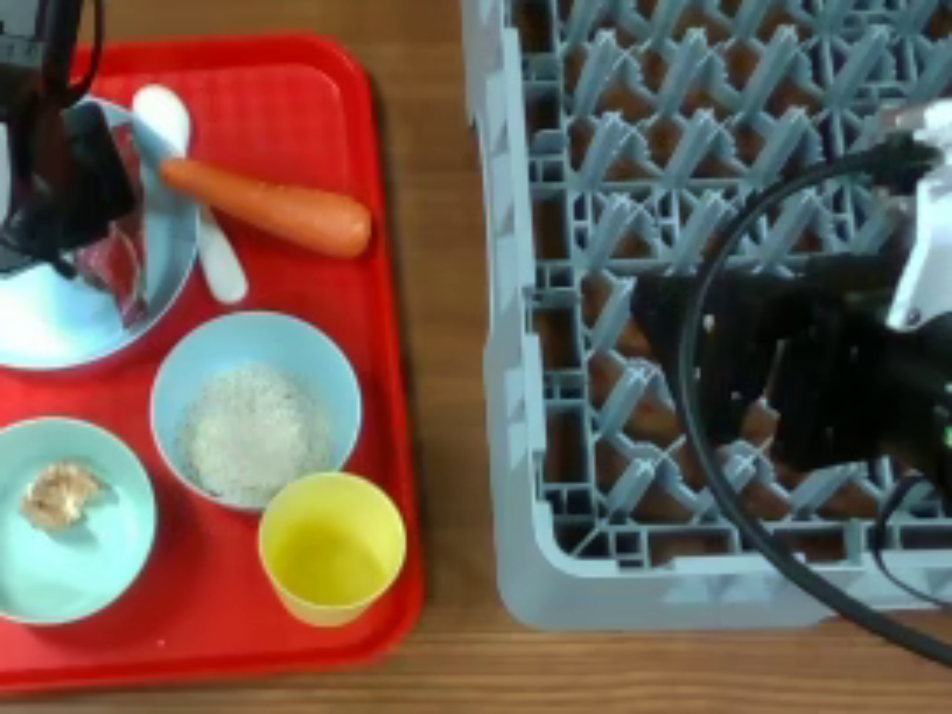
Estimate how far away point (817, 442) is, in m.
0.582
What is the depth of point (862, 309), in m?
0.559
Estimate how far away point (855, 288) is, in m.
0.570
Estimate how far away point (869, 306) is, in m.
0.560
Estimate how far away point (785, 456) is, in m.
0.584
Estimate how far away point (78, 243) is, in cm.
89.5
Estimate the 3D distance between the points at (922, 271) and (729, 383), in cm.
12.6
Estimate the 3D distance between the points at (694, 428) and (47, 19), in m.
0.376
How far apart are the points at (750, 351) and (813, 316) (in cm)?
2.4
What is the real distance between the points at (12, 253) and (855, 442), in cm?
47.1
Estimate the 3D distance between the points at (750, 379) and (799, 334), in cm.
2.3
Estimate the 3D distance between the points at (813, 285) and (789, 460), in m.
0.064
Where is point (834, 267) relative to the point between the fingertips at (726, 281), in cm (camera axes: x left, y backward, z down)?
-4.8, -0.9, -0.7
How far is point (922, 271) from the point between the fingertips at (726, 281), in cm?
7.6
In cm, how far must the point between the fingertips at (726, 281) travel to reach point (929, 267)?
7.8
